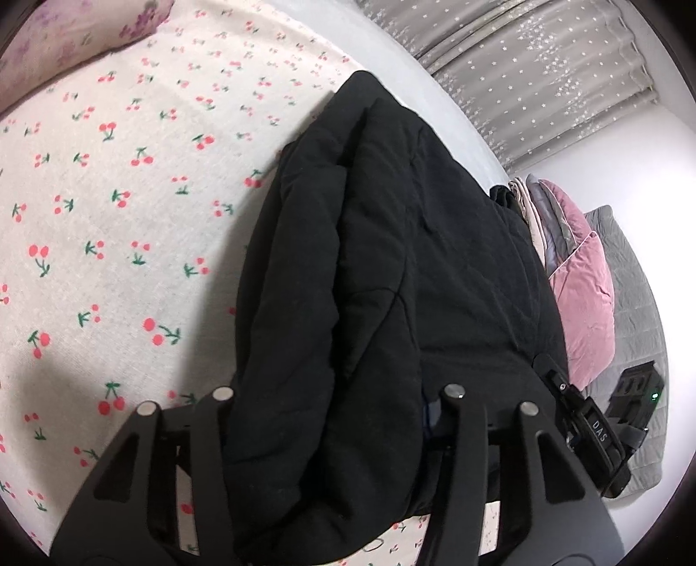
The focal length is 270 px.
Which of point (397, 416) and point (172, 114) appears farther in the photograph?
point (172, 114)

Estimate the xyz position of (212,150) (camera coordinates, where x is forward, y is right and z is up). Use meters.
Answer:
(0.143, -0.079, 0.079)

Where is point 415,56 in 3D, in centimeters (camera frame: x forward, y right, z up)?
(148.2, 59.0, 168.5)

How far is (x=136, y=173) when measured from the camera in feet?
0.350

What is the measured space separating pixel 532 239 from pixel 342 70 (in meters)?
1.002

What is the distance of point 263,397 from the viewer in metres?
0.072

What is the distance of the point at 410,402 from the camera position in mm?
77

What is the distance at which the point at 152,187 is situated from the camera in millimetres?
112

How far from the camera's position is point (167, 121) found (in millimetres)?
125

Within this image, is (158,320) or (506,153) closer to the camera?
(158,320)

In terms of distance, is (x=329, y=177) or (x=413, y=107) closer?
(x=329, y=177)

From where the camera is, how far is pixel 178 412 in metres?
0.068

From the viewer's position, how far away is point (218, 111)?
0.154 m

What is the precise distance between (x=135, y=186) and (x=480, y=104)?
2.429 m

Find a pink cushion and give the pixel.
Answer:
[583,296]

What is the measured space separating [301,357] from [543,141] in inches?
105.93

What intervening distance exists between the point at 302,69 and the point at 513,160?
8.137ft

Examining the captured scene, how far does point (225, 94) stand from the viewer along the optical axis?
0.161 metres
